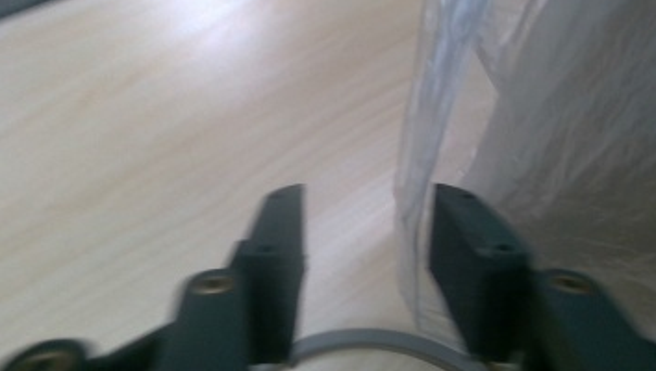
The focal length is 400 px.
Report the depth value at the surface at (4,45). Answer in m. 0.305
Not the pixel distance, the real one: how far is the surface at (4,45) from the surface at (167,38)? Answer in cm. 11.9
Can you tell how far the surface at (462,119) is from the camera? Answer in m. 0.293
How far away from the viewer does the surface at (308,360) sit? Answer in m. 0.213
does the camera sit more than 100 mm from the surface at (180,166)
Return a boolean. True
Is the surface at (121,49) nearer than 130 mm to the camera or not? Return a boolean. False
